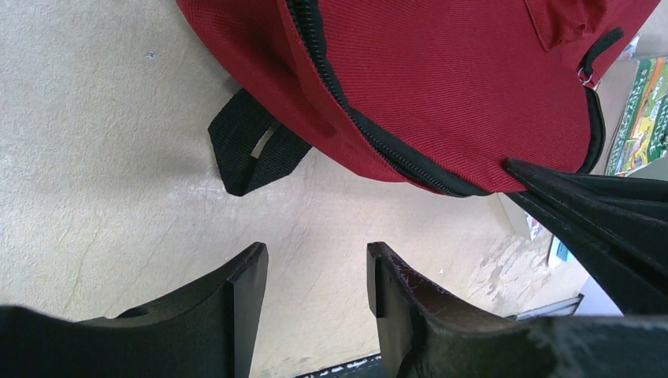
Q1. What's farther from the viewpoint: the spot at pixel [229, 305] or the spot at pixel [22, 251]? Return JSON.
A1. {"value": "spot at pixel [22, 251]"}

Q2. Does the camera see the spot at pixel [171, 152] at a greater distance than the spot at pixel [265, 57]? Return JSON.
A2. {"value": true}

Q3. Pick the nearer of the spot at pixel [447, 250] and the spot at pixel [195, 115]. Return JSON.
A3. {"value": "spot at pixel [195, 115]"}

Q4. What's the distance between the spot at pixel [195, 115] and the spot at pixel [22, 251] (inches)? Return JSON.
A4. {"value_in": 3.8}

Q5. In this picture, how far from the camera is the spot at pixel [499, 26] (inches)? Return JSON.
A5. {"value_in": 8.5}

